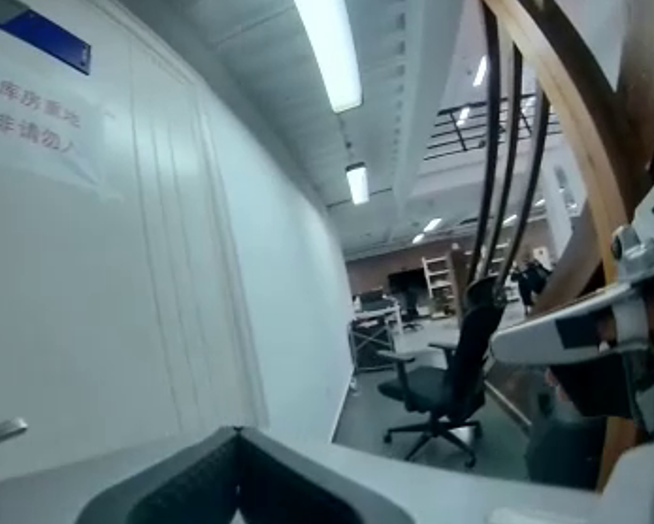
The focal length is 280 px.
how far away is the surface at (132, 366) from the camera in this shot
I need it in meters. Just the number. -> 0.411
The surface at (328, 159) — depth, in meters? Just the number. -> 2.945
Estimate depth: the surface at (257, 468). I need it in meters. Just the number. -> 0.080
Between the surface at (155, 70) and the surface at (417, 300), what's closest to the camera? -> surface at (155, 70)
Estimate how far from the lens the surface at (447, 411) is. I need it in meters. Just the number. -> 1.430
